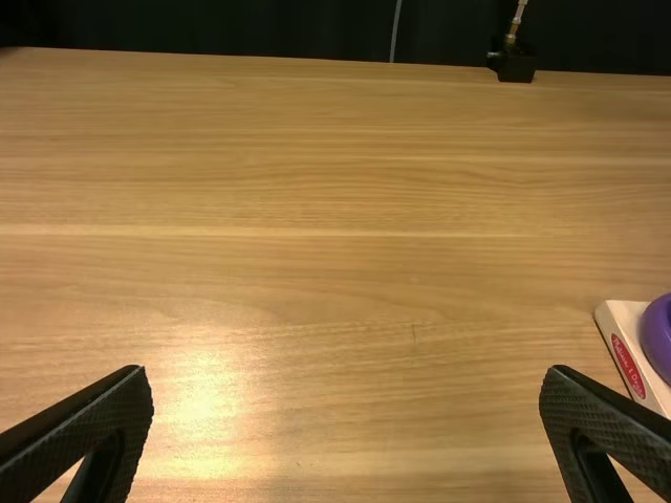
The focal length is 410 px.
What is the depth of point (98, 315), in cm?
24.5
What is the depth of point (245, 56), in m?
0.57
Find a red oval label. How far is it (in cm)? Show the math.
Pixel: (630, 371)
Endpoints: (611, 334), (644, 398)
Span in the image = sqrt((644 - 611)**2 + (398 - 334)**2) = 72 px
Real span ~ 3.9 cm
Distance = focal length * real span / span in the image = 410 * 3.9 / 72 = 22.2 cm
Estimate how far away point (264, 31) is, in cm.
55.8
